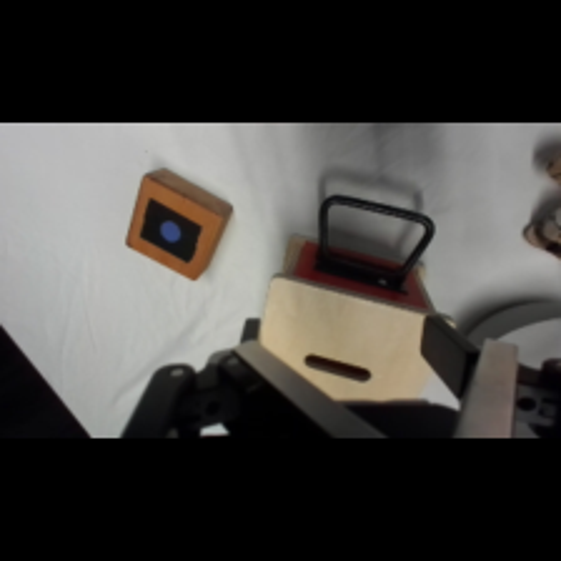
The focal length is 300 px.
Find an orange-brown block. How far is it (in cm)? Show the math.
Location: (179, 224)
Edges: (137, 203), (217, 244)
Size in the image = sqrt((217 - 137)**2 + (244 - 203)**2) = 90 px
Physical size ~ 9.3 cm
Depth = focal length * physical size / size in the image = 300 * 9.3 / 90 = 31.0 cm
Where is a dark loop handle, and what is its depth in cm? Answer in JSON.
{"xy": [329, 261], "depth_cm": 29.0}
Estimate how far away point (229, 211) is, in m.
0.329
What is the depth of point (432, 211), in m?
0.309
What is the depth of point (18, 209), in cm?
38.9
